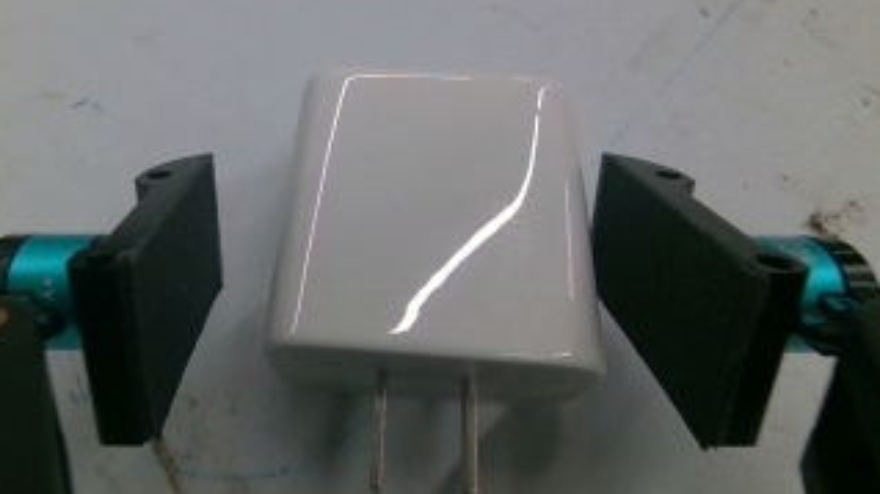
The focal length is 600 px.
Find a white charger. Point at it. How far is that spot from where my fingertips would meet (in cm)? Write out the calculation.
Where the fingertips would meet: at (404, 230), depth ≈ 11.4 cm
White charger: at (437, 291), depth ≈ 8.4 cm
Ahead = object depth - fingertip depth = 8.4 - 11.4 = -3.0 cm
Right of the fingertips ≈ 0.2 cm
Down from the fingertips ≈ 0.7 cm
Straight-line distance = sqrt(ahead^2 + right^2 + down^2) = sqrt((-3.0)^2 + 0.2^2 + 0.7^2) = 3.1 cm
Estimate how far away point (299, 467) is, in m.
0.097
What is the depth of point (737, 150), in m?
0.125
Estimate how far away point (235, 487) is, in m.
0.096
